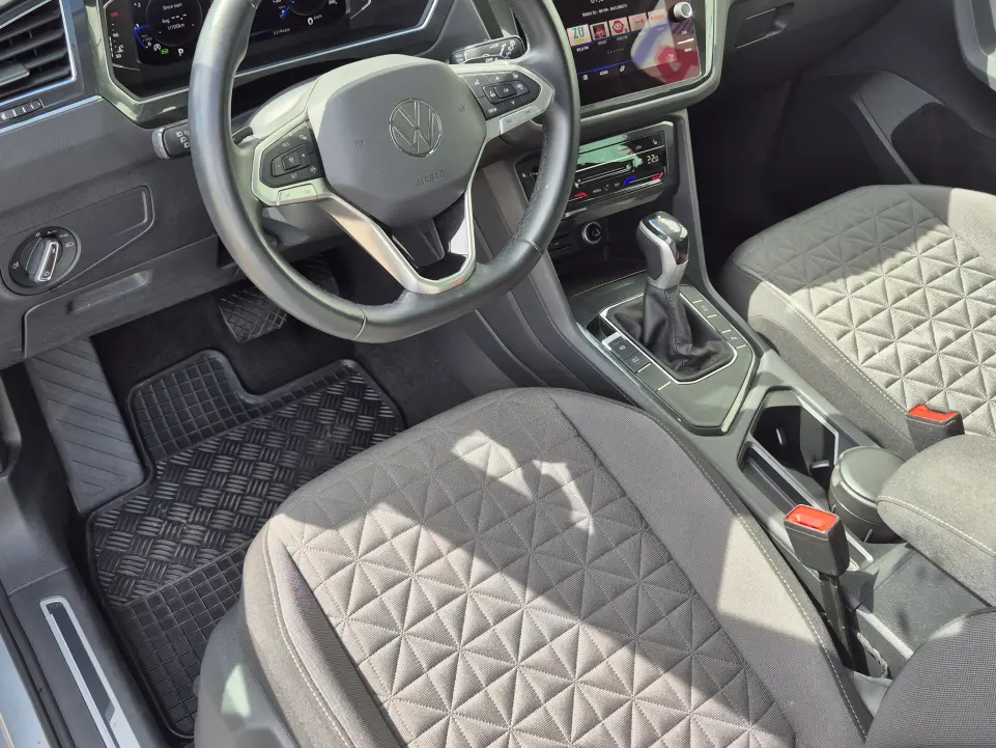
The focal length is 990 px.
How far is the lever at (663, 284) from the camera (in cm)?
117.3
